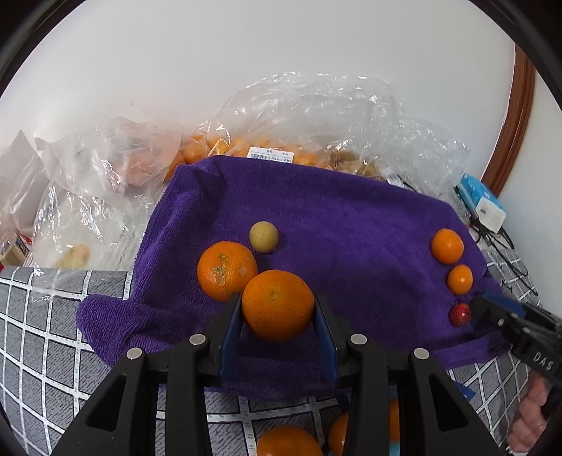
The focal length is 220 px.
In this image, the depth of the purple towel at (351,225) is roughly 21.7 cm.
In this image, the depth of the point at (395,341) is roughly 13.2 cm.
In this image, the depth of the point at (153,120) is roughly 27.8 cm.
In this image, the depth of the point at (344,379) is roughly 6.2 cm.
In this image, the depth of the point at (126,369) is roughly 5.2 cm.
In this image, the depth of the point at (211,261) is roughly 13.0 cm.
